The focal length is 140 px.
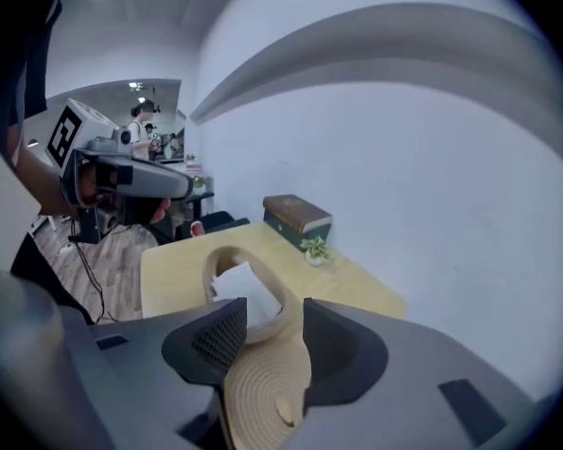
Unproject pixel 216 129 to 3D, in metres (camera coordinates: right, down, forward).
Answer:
(-0.645, -0.963, 1.224)

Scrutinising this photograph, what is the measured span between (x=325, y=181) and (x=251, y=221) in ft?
2.041

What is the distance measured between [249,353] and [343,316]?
0.777ft

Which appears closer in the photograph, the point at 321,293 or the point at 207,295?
the point at 207,295

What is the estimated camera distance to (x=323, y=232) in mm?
514

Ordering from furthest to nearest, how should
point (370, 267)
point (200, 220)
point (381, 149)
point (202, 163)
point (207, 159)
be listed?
point (202, 163) → point (207, 159) → point (200, 220) → point (370, 267) → point (381, 149)

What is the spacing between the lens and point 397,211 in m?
0.350

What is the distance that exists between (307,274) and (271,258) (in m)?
0.120

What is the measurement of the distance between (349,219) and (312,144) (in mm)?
321

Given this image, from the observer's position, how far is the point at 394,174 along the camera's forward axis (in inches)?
13.33

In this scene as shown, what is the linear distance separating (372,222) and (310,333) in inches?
16.79

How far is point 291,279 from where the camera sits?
376 millimetres

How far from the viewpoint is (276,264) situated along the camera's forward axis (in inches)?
16.37

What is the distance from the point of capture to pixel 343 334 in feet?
0.204

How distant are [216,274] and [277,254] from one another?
0.222 m

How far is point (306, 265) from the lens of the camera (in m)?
0.431

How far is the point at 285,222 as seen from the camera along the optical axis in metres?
0.494

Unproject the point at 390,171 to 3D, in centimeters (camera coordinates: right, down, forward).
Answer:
(30.9, -15.4, 34.4)

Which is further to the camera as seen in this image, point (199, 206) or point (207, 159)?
point (207, 159)

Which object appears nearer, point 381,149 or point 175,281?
point 175,281

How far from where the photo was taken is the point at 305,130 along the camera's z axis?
1.736 feet

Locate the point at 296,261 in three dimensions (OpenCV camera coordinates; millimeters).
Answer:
(47, 113, 438)

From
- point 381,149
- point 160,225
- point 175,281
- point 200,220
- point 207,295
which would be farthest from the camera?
point 200,220
